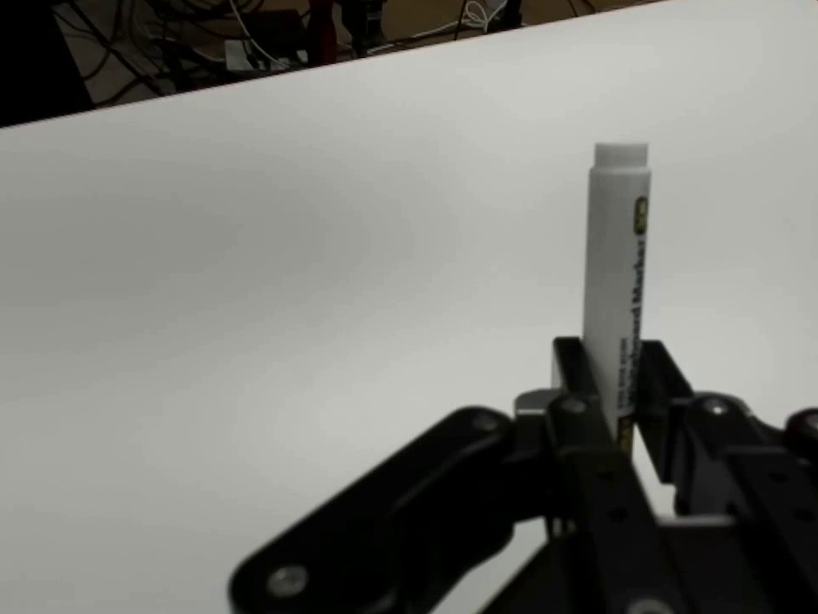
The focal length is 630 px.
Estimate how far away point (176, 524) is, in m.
0.261
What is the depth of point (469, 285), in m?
0.355
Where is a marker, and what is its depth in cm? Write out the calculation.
Pixel: (619, 177)
Edges: (585, 295), (643, 298)
Span in pixels = sqrt((643 - 585)^2 + (298 - 295)^2) = 58 px
Real span ≈ 1.4 cm
Distance from the camera = focal length * real span / span in pixels = 630 * 1.4 / 58 = 15.2 cm
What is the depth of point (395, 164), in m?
0.386
